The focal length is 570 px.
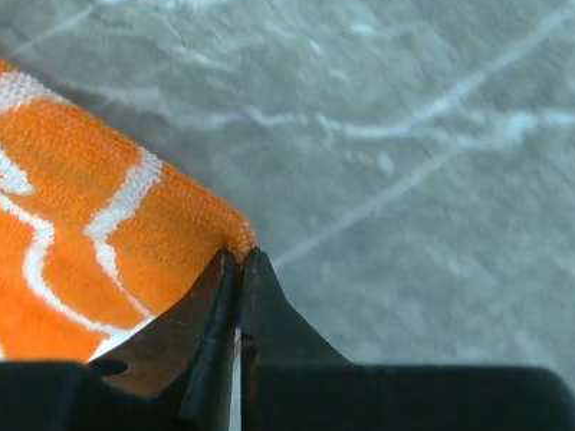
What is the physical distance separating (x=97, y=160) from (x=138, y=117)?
36 millimetres

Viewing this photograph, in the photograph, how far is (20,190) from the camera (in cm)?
15.2

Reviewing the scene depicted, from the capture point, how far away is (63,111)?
13.9cm

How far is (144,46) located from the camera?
17.0 centimetres

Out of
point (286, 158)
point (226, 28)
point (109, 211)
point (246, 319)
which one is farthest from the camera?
point (286, 158)

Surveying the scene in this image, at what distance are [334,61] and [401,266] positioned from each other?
8.8 centimetres

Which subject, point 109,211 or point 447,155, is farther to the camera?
point 447,155

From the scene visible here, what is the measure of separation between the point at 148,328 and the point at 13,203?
0.089 meters

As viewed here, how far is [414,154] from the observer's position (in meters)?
0.212

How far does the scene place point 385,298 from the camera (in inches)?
9.19

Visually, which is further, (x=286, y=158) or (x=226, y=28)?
(x=286, y=158)

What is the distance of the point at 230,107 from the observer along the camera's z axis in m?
0.185

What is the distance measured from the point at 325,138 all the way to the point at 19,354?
126 mm

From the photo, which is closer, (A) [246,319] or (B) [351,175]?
(A) [246,319]

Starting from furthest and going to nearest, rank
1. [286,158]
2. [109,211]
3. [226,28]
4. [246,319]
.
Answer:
[286,158], [226,28], [109,211], [246,319]

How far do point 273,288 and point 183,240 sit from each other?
0.165ft

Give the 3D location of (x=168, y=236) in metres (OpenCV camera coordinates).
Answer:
(-0.033, 0.006, 0.156)

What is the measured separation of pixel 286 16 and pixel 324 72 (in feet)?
0.075

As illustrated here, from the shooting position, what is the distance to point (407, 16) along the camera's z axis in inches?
7.55

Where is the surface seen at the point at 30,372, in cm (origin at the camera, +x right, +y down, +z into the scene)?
(-1.5, 0.9, 3.3)

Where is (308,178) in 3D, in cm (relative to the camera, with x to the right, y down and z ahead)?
(0.7, -1.3, 20.3)

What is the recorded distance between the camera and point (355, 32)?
7.42 inches

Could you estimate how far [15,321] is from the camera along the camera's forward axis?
0.180m
